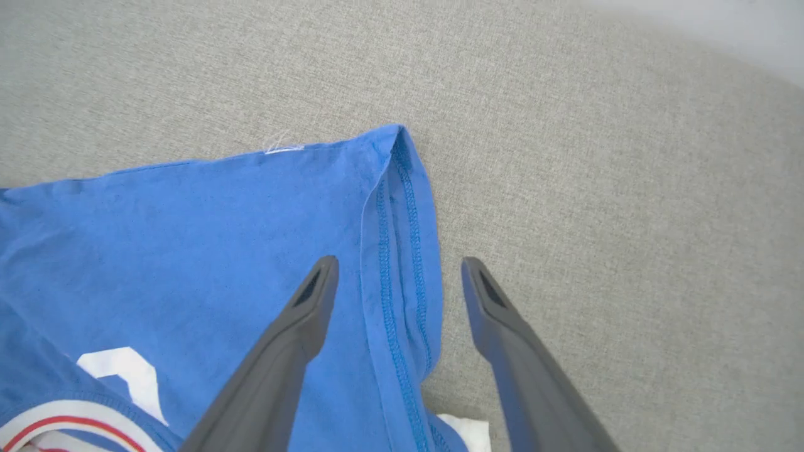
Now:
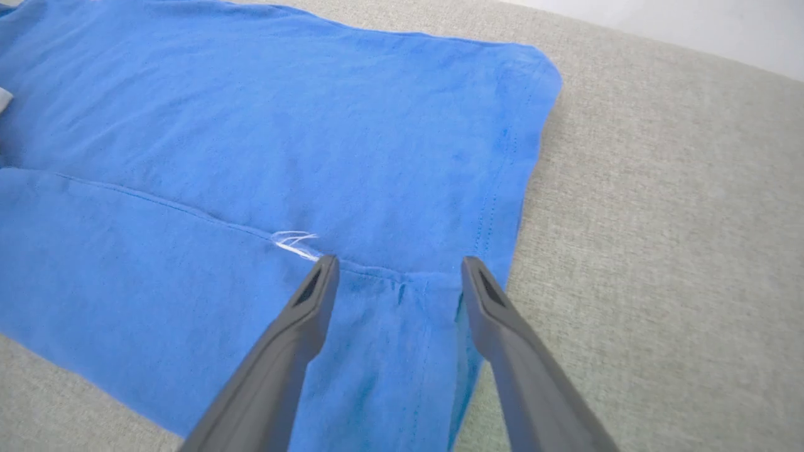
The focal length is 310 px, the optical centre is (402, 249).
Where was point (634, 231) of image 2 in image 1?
[582, 262]
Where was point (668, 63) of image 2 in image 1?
[656, 80]
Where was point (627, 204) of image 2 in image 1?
[581, 238]
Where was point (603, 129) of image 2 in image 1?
[576, 162]
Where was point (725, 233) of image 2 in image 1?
[656, 264]
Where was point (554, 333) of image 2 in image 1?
hidden
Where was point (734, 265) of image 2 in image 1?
[655, 290]
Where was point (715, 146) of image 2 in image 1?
[672, 179]
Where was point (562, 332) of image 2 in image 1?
hidden
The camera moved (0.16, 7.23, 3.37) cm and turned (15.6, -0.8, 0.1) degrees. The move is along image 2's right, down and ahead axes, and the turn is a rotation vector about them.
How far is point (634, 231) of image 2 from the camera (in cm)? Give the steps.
In image 1: (582, 262)
Lens distortion: small
Without the rotation = (582, 262) rotated by (-15.6, 0.8, -0.1) degrees = (597, 350)
Parallax in y = 350 - 231 = 119 px
Pixels from centre = 350 - 249 = 101 px
Depth = (focal length × move down - pixels from centre × move ahead) / parallax = (310 × 7.23 - 101 × 3.37) / 119 = (2241.3 - 340.37) / 119 = 1900.93 / 119 = 16.0 cm
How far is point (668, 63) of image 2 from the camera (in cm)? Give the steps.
In image 1: (656, 80)
Lens distortion: too large to triangulate
Depth by eye ≈ 21.7 cm
